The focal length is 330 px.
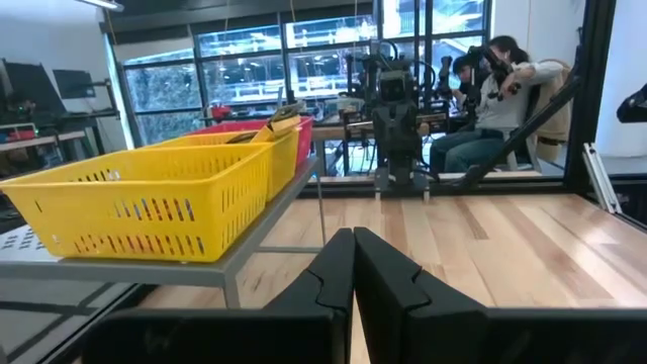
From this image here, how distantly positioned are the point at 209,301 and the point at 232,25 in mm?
4245

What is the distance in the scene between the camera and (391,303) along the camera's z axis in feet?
0.215

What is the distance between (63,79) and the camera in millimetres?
3619

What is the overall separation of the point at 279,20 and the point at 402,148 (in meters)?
3.748

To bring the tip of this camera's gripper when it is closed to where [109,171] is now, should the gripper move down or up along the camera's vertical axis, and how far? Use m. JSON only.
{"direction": "up", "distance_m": 0.031}

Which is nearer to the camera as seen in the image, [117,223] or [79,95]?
[117,223]

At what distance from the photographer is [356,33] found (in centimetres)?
372.6

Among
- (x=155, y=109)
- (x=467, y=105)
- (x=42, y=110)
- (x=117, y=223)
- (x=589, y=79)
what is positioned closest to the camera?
(x=117, y=223)

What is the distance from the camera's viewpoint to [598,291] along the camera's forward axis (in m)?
0.384

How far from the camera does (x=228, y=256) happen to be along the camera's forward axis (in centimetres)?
20.8

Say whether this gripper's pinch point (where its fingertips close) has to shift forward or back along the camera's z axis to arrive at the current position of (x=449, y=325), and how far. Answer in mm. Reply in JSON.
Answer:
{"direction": "back", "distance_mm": 66}

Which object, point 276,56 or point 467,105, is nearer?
point 467,105

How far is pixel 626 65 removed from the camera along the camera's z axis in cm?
301.3

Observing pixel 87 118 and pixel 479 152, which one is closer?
pixel 479 152

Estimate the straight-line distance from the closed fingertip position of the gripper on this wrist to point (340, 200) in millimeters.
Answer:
656

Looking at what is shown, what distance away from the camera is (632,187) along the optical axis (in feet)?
2.181

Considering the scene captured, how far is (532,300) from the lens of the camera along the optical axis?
0.377 meters

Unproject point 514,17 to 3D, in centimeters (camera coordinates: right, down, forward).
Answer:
(198.0, -176.0, 340.2)

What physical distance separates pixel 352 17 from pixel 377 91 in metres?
3.558

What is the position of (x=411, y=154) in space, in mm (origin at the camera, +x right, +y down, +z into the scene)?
(194, -70, 737)

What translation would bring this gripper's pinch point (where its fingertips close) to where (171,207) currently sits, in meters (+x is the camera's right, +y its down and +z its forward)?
(-0.097, -0.006, 0.074)

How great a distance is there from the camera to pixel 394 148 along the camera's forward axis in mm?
729

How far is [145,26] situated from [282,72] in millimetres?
1861

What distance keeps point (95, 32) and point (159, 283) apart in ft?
16.781

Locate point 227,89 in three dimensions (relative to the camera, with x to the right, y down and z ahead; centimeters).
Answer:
(-124.8, -122.2, 417.2)

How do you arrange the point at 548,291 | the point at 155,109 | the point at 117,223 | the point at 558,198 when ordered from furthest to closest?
the point at 155,109 > the point at 558,198 > the point at 548,291 > the point at 117,223

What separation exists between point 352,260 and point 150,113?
16.309 ft
